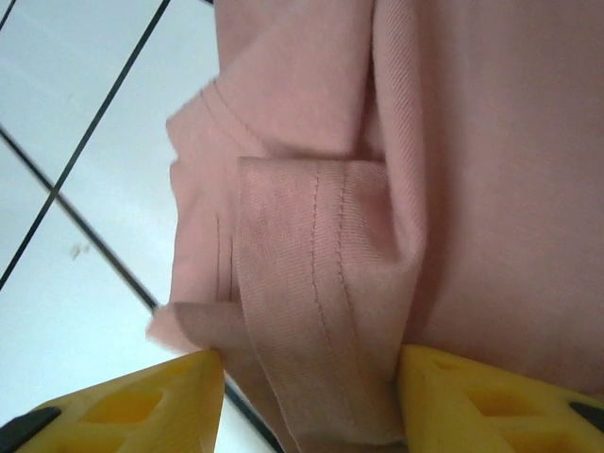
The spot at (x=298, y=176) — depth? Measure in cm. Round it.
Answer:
9 cm.
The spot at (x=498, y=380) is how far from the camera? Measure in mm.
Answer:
71 mm.
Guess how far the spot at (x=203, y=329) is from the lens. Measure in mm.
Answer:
94 mm.
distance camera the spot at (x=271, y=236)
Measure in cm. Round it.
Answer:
9 cm.
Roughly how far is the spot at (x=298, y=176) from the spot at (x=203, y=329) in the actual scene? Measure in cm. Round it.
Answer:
5 cm.
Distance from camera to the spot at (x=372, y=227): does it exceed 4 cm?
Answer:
Yes.
